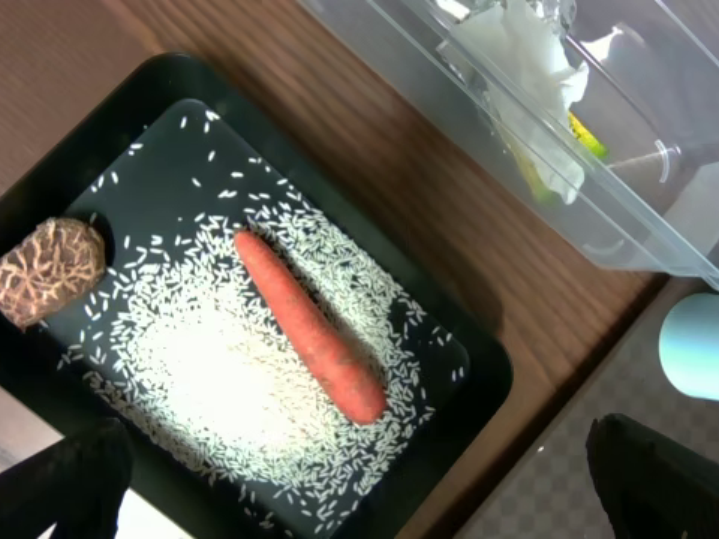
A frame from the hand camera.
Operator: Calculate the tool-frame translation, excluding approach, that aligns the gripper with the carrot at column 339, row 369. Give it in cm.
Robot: left 1.1, down 10.0
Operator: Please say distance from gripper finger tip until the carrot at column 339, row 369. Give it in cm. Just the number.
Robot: 18.3
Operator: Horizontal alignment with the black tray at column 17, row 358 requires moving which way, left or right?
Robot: left
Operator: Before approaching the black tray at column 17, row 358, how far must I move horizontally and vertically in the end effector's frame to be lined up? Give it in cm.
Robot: left 18.9, down 8.8
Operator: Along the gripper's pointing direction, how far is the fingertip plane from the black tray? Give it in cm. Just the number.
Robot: 14.6
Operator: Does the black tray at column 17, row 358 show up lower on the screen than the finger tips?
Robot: no
